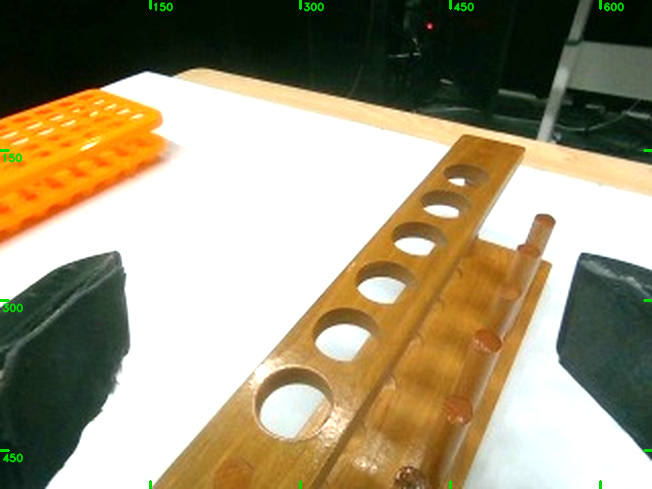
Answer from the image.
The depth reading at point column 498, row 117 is 195.7 cm.
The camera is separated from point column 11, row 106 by 99.8 cm.
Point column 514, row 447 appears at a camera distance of 20.4 cm.
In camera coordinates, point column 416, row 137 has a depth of 49.3 cm.
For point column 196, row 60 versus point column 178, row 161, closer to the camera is point column 178, row 161.
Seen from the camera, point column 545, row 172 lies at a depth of 39.1 cm.
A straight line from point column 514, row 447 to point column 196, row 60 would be 161.3 cm long.
